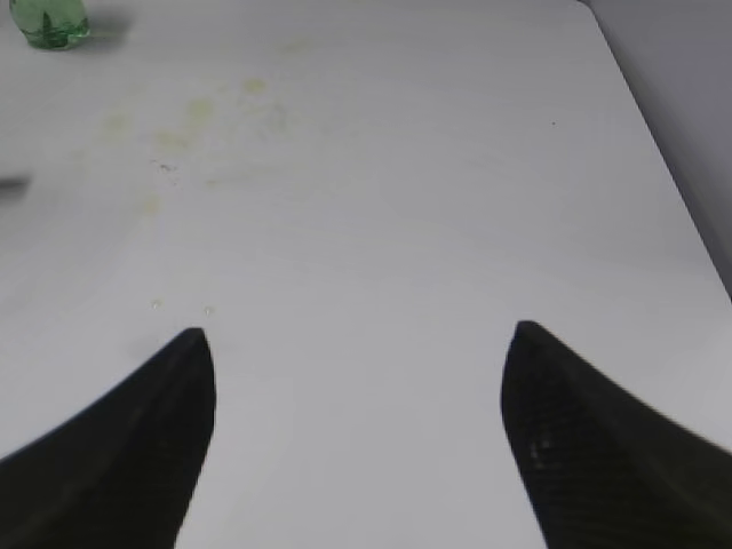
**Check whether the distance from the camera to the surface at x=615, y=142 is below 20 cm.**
No.

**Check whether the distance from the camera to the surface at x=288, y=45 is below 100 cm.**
Yes.

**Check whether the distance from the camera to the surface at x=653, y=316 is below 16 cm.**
No.

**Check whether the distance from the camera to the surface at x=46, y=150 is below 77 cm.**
Yes.

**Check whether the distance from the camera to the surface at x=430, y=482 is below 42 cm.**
Yes.

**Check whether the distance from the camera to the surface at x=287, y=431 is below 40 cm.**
Yes.

